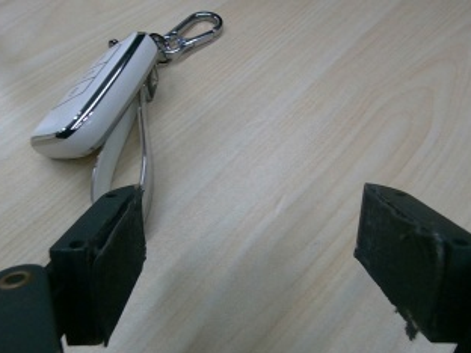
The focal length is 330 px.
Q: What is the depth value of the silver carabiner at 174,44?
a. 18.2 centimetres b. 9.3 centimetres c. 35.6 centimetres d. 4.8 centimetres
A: a
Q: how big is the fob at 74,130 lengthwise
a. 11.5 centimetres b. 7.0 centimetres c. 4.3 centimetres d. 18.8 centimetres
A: b
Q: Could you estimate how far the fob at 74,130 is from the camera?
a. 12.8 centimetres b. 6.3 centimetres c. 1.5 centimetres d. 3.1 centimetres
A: a
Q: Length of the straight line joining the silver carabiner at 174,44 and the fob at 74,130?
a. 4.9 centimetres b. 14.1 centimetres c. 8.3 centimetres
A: c
